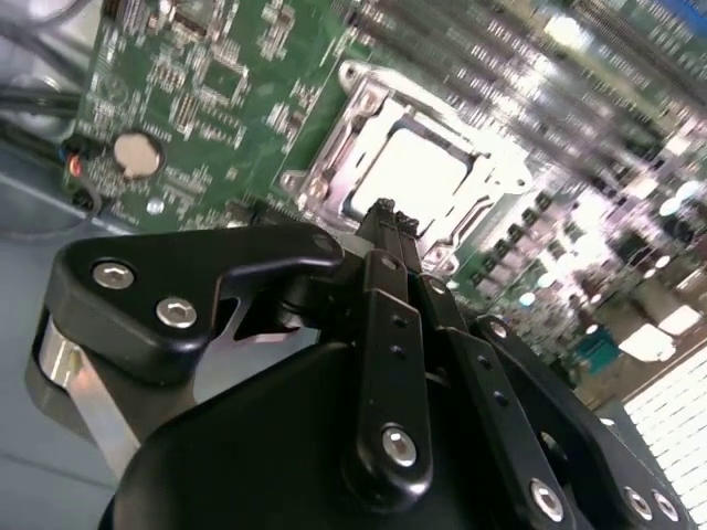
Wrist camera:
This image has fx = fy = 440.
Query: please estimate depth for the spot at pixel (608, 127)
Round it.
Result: 19 centimetres
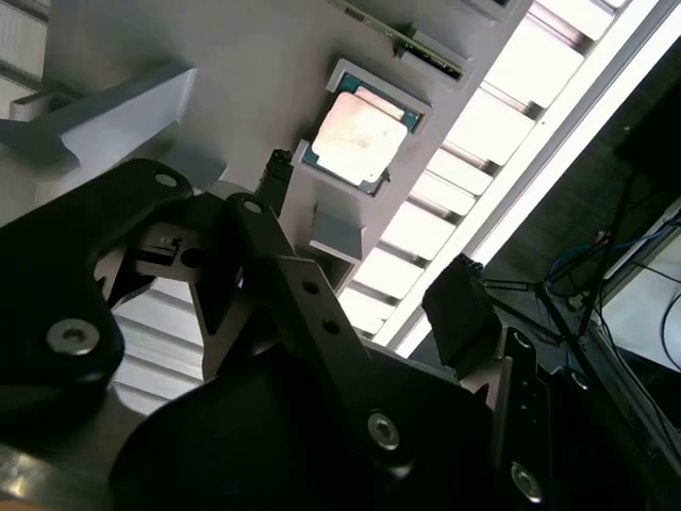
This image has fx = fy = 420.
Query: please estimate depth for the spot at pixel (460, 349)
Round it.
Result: 13 centimetres
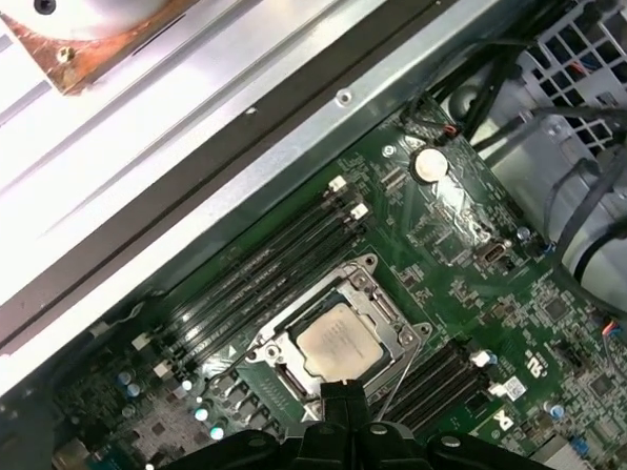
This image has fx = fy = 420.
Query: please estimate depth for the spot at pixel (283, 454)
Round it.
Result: 10 centimetres
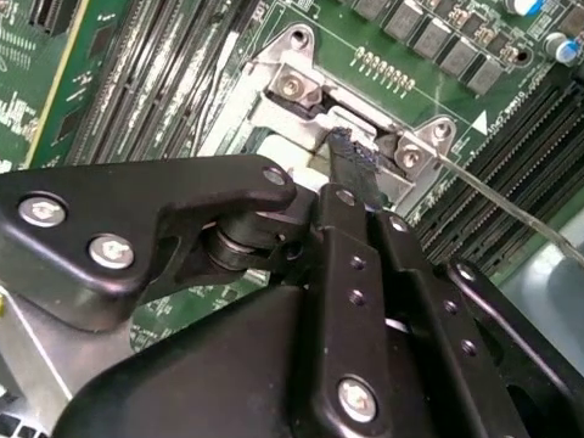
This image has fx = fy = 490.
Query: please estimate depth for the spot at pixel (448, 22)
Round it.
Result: 14 centimetres
